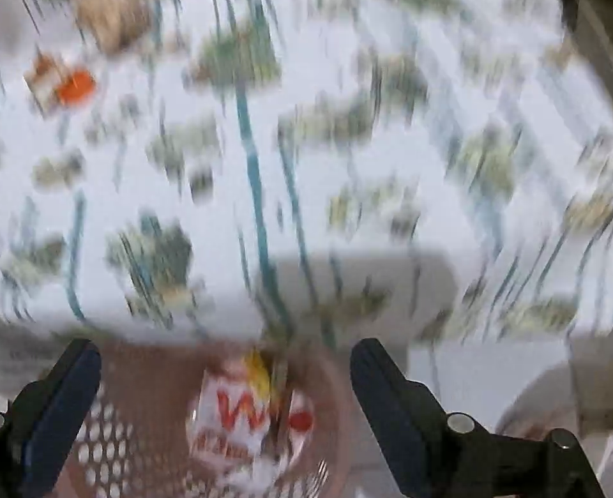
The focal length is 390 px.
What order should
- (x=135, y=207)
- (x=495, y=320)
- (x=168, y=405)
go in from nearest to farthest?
(x=135, y=207)
(x=495, y=320)
(x=168, y=405)

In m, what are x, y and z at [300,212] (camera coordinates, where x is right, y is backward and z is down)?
(-0.003, -0.181, -0.017)

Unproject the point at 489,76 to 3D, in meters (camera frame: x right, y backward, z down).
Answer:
(0.116, -0.205, -0.101)

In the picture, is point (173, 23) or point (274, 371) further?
point (274, 371)

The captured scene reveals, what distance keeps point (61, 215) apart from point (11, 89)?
0.189 meters

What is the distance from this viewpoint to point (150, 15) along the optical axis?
0.891 feet

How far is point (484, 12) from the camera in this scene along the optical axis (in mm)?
231

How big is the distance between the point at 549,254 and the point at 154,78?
0.265 m

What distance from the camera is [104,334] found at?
0.633 feet

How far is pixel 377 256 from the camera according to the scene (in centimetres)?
17.0

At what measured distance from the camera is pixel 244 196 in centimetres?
18.7

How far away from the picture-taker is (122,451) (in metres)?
0.323

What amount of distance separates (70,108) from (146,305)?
0.565ft

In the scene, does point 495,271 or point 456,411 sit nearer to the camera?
point 495,271

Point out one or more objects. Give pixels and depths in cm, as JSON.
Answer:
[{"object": "cap", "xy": [75, 87], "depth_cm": 23.9}, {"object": "wrapper", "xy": [246, 421], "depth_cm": 43.3}]

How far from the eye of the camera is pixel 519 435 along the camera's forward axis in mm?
388

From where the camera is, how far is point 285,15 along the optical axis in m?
0.248

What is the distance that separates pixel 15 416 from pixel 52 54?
0.333 m
